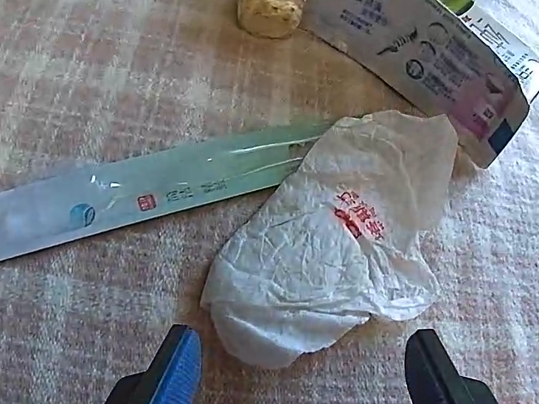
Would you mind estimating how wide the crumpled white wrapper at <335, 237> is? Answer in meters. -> 0.076 m.
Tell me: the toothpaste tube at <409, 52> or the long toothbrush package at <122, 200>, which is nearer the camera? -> The long toothbrush package.
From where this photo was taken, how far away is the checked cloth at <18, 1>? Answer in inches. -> 7.0 in.
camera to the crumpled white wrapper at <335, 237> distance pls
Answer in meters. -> 0.171 m.
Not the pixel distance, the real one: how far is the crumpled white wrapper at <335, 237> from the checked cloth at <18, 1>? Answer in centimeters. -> 19.5 cm.
